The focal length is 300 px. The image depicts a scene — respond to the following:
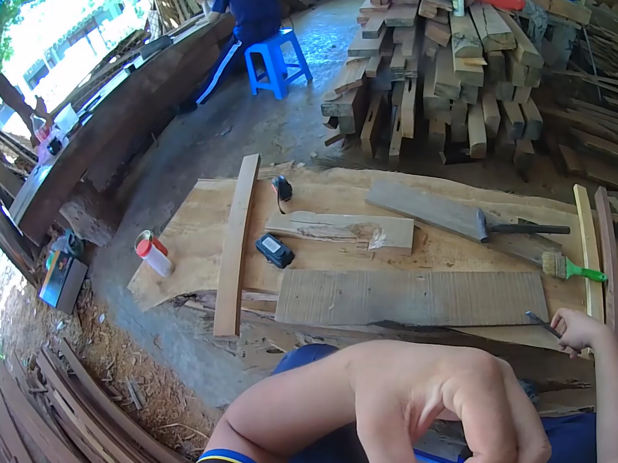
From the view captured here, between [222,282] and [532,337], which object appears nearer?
[532,337]

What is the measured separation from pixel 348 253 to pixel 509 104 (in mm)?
1082

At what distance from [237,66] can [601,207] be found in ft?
7.201

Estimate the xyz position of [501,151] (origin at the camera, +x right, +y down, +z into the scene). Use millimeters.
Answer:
(877, -404, 1173)

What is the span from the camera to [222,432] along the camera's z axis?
0.273 metres

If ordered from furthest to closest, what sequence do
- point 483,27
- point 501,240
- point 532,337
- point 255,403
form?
point 483,27 → point 501,240 → point 532,337 → point 255,403

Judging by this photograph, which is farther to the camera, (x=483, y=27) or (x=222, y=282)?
(x=483, y=27)

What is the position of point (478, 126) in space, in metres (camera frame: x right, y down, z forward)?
(0.682, -0.463, 1.068)

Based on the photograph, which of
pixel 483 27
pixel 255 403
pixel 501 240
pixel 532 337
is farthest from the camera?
pixel 483 27

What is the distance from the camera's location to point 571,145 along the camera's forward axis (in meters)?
1.145

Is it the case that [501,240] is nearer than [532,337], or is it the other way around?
[532,337]

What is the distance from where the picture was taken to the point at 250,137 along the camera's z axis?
1.798 m

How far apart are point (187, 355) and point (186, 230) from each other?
627 mm

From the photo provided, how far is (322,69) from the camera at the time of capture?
6.851 ft

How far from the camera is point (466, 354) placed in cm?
11.8

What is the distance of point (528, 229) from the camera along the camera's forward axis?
2.016 ft

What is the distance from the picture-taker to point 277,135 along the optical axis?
175.3 cm

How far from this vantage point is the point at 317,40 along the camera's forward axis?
8.125 ft

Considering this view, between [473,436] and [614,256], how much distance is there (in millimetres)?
804

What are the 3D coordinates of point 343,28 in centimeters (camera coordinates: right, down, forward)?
(22.9, -208.9, 257.1)

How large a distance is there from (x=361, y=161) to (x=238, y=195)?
783mm

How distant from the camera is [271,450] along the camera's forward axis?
0.247 metres

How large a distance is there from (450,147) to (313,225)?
0.937m
